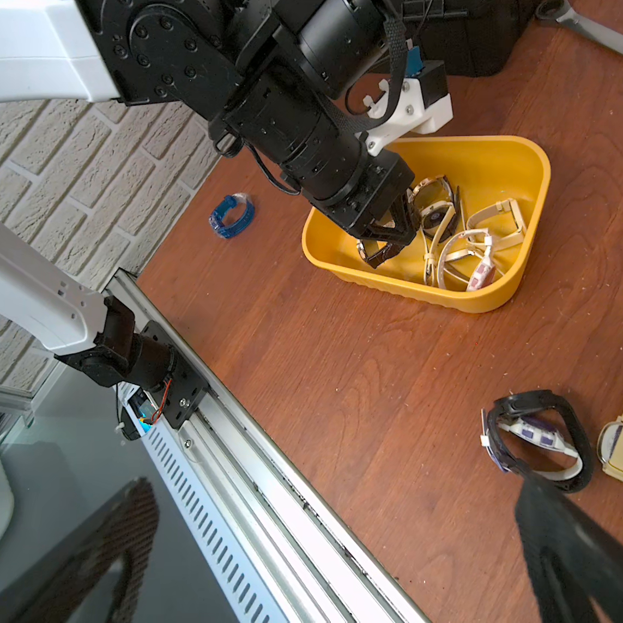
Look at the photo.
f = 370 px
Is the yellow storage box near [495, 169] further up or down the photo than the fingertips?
up
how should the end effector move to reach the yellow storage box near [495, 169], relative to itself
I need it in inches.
6.3 inches right, then 0.9 inches up, then 13.3 inches forward
